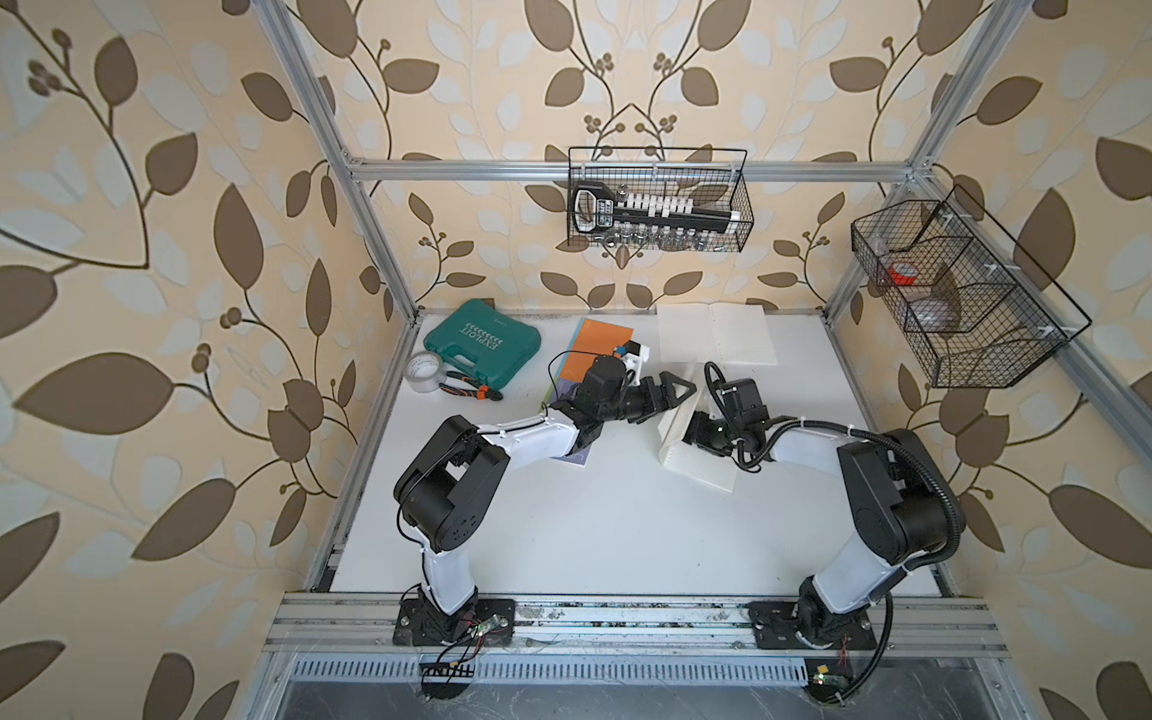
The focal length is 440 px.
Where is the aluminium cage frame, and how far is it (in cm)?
(1102, 378), 57.4 cm
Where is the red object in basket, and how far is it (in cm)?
(901, 273), 82.5 cm
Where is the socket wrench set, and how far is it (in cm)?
(620, 219), 87.3 cm
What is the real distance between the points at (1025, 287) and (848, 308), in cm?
52.3
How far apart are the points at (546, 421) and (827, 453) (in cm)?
37.3
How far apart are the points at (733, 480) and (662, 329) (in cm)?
45.3
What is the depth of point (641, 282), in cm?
119.5
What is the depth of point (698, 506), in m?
0.895
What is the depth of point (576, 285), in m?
1.205
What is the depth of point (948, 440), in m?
0.867
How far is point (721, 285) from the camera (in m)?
1.198
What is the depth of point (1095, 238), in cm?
63.0
